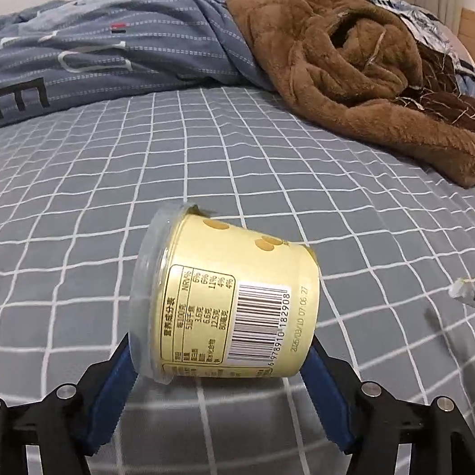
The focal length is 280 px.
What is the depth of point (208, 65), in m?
0.47
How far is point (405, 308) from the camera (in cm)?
18.2
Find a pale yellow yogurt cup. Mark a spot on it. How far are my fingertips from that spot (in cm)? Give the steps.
Where the fingertips would meet: pixel (216, 342), depth ~ 13.1 cm
Pale yellow yogurt cup: pixel (225, 300), depth ~ 9.8 cm
Forward = object depth - fingertip depth = 9.8 - 13.1 = -3.3 cm
Right of the fingertips ~ 0.3 cm
Down from the fingertips ~ -2.4 cm
Distance = sqrt(forward**2 + right**2 + down**2) = sqrt((-3.3)**2 + 0.3**2 + (-2.4)**2) = 4.1 cm
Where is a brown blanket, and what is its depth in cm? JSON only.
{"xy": [343, 60], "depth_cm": 35.4}
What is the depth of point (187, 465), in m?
0.12
